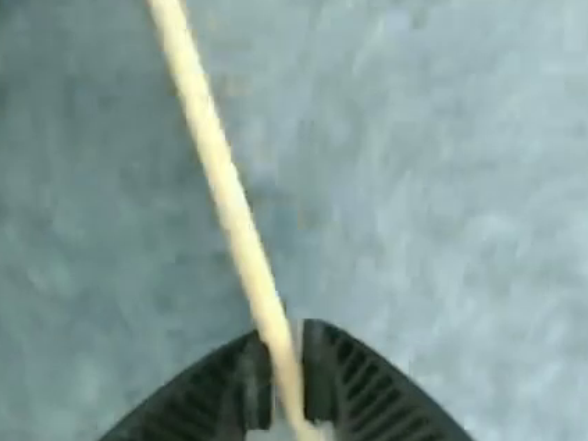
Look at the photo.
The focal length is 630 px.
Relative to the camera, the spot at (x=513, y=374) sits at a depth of 14.1 centimetres.
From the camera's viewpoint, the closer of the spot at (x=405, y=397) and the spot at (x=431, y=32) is the spot at (x=405, y=397).
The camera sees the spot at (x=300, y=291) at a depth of 14.9 centimetres.
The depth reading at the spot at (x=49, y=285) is 15.5 centimetres.
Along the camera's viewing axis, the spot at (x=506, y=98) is 14.2 centimetres out.
